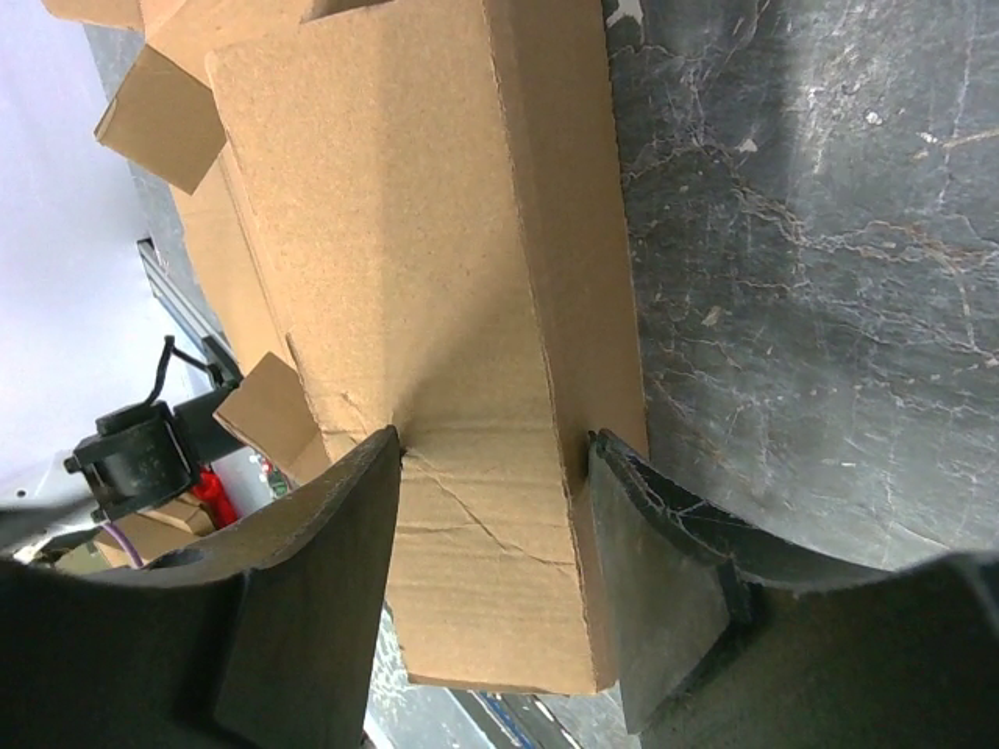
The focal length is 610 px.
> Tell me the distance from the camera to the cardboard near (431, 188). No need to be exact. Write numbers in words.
eleven centimetres
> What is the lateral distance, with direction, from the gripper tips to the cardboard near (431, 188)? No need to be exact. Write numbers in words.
one centimetre left
